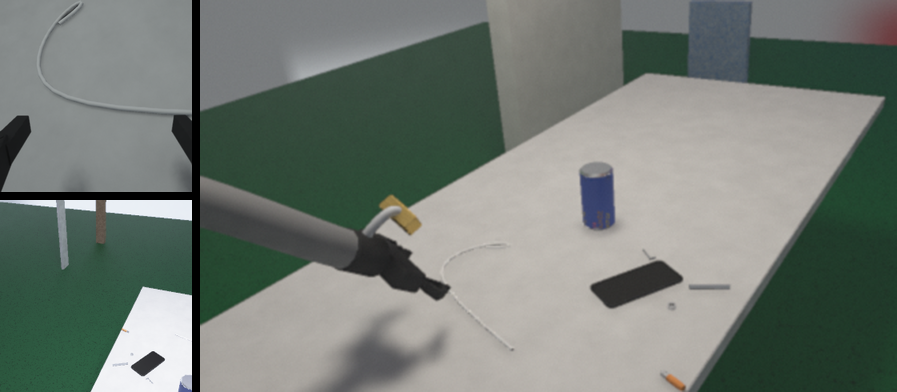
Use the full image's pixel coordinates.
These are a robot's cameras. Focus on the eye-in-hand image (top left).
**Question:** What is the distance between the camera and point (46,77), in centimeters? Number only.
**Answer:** 26.6

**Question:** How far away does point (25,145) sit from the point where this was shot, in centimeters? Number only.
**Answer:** 23.4

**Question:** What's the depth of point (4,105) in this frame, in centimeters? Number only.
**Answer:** 26.7

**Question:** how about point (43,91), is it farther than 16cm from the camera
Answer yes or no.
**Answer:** yes

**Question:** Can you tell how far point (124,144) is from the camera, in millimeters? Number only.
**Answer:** 201

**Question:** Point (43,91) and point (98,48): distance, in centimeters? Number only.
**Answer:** 8.9

